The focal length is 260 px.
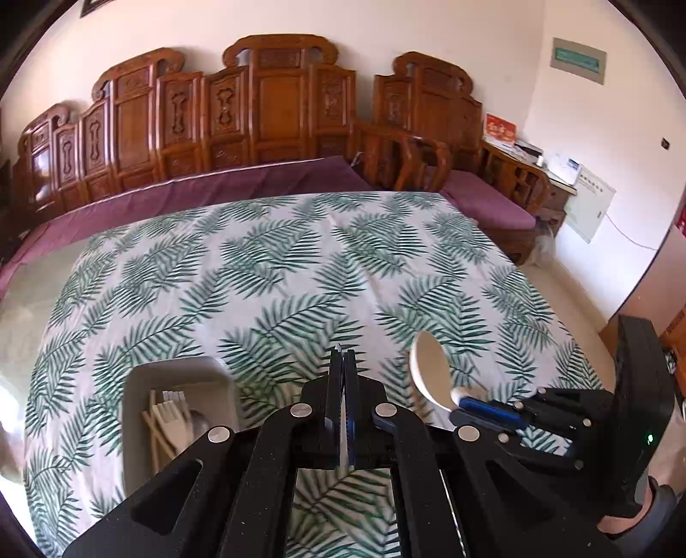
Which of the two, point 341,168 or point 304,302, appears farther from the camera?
point 341,168

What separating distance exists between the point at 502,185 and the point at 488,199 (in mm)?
322

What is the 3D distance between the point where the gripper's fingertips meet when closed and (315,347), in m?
0.18

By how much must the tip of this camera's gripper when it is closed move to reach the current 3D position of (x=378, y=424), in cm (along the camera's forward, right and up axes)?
(-5.5, 1.2, -0.7)

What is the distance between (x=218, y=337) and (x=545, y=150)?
2115mm

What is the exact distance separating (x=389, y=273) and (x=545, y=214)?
139.9cm

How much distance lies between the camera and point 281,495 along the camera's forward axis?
0.151ft

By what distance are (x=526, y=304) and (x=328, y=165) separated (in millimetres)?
934

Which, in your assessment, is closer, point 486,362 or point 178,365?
point 178,365

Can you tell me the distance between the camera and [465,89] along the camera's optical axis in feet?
3.44

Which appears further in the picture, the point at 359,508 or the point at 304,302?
the point at 304,302

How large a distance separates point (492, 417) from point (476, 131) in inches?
64.42

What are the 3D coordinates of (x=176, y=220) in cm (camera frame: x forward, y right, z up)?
(48.0, -36.2, 15.7)

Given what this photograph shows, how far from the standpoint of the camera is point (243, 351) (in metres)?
0.29

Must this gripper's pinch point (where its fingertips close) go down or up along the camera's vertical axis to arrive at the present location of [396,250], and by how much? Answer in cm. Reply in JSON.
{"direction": "up", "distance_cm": 10.9}

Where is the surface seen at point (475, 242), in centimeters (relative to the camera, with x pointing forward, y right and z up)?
(53.0, 29.6, 11.2)

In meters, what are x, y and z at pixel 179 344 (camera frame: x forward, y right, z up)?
(0.285, -0.208, -0.067)

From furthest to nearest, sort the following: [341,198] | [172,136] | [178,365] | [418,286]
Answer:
[172,136], [341,198], [418,286], [178,365]

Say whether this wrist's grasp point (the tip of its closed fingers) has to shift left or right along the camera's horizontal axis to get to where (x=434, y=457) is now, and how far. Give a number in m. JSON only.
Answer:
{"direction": "right", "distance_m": 0.024}

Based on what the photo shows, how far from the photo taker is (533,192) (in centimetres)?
100.3

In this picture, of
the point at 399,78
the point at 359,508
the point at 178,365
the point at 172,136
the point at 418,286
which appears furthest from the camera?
the point at 399,78

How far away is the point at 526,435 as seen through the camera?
23.5 cm

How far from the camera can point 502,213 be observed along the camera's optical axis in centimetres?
92.0

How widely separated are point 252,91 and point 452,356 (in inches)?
47.97

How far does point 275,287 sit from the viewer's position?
1.223 feet

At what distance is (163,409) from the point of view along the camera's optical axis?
183 mm

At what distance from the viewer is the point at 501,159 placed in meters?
1.13
